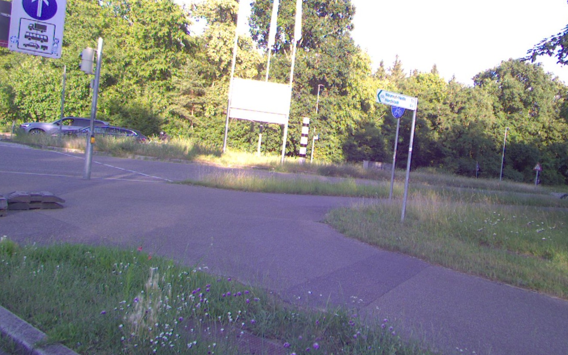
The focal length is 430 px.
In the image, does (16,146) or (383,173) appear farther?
(383,173)

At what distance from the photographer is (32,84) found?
39756 millimetres

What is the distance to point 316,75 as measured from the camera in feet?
151

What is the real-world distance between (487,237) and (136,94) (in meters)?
41.0

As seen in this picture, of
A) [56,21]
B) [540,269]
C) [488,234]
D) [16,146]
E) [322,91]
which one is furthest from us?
[322,91]

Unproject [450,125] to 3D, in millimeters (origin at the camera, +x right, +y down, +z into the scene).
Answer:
(24775, -7388, 60762)

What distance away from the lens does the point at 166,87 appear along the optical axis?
163 feet

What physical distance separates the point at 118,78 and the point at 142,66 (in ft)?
17.4

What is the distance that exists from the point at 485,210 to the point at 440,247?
584 centimetres

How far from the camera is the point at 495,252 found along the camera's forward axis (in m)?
6.68

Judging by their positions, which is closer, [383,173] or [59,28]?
[59,28]

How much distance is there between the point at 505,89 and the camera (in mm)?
67535

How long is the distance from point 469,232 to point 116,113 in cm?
3972

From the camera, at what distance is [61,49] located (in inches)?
256

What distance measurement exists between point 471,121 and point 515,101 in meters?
14.2

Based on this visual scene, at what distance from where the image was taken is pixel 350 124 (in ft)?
172

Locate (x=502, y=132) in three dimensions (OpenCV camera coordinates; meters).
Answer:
(35.46, -6.95, 65.39)

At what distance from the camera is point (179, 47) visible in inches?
2070

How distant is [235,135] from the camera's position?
45.7 metres

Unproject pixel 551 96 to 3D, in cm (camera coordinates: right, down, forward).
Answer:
(4710, -1364, 6977)

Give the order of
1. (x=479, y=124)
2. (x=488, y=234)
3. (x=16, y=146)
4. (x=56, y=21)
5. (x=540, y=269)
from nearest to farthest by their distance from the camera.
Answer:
(x=540, y=269) < (x=56, y=21) < (x=488, y=234) < (x=16, y=146) < (x=479, y=124)

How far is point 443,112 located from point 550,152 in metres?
22.9
